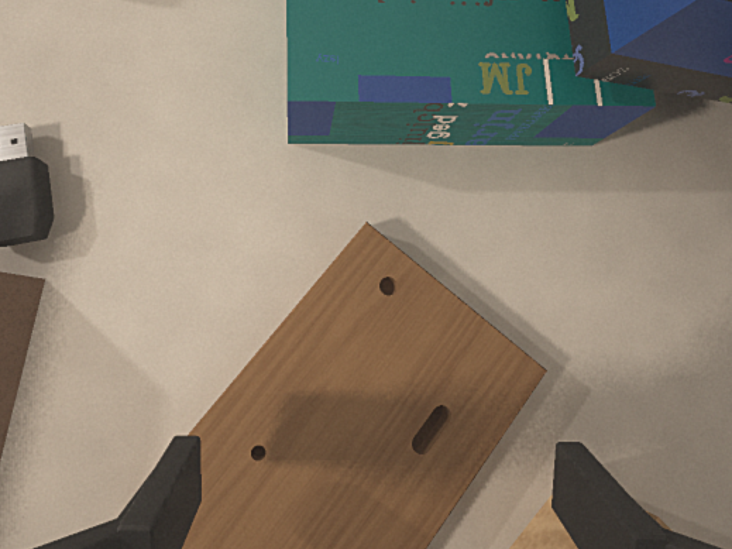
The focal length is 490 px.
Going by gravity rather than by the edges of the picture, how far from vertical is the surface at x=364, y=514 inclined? 90 deg
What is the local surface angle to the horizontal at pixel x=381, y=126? 90 deg
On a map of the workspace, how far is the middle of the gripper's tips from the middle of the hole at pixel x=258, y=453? 1 inch
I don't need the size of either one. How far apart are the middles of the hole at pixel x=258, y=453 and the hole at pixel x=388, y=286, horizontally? 2 inches
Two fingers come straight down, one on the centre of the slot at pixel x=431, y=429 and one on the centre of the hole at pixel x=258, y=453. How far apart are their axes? 2 inches
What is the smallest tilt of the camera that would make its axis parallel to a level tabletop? 79 deg
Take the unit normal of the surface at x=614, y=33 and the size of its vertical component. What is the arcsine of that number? 14 deg
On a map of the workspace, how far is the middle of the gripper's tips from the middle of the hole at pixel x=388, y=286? 2 inches
